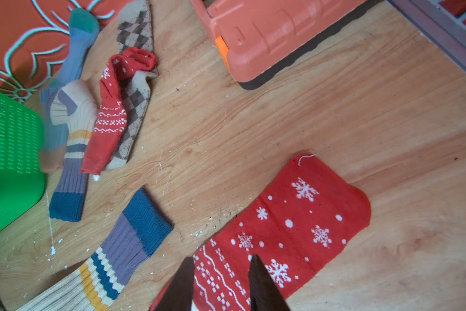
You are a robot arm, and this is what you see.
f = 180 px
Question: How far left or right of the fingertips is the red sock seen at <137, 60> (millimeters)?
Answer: Roughly 137 mm to the left for the red sock seen at <137, 60>.

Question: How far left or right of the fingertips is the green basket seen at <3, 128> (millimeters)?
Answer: Roughly 376 mm to the left for the green basket seen at <3, 128>.

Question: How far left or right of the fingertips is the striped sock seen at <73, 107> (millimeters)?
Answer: Roughly 274 mm to the left for the striped sock seen at <73, 107>.

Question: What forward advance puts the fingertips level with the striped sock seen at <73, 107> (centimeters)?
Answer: Close to 27.5 cm.

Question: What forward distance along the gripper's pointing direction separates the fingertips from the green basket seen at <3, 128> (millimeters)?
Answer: 238 mm ahead.

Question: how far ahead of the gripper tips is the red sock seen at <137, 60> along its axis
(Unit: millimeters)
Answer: About 263 mm.

